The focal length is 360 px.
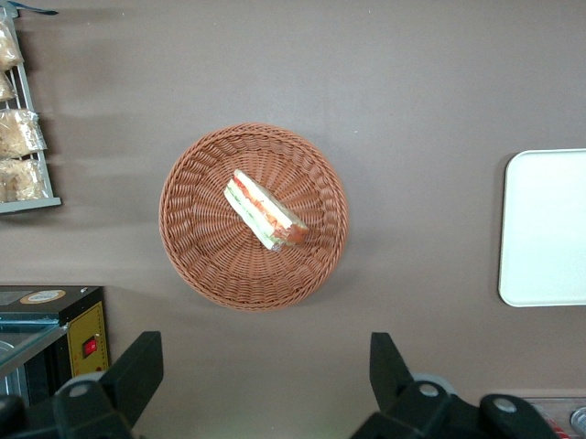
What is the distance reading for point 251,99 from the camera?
0.572 meters

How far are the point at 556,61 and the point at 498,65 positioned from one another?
8.8 cm

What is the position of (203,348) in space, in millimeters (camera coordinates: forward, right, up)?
(642, -166, -226)

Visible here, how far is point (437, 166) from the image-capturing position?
23.00 inches

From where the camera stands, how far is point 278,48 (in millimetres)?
559

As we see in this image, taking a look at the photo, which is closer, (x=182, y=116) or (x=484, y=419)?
(x=484, y=419)

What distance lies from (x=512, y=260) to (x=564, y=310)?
0.445 feet

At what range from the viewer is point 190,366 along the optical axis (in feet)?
2.123

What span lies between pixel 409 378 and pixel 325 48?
551 mm

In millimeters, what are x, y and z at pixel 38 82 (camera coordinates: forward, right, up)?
(575, -417, 231)

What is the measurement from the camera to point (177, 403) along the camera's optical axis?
25.94 inches

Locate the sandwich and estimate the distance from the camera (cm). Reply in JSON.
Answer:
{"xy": [264, 210], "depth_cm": 49.6}

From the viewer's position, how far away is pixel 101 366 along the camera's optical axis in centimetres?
60.6

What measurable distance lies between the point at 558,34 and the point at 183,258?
684mm

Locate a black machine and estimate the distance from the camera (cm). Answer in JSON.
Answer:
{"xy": [46, 339], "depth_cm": 48.6}

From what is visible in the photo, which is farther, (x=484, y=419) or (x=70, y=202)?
(x=70, y=202)

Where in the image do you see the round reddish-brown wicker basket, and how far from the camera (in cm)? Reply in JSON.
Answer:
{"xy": [197, 248], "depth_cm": 59.8}

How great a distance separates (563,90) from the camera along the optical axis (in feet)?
1.841

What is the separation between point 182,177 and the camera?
55.3 centimetres

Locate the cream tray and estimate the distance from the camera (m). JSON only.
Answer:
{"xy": [547, 230], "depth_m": 0.594}

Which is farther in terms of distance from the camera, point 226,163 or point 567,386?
point 567,386
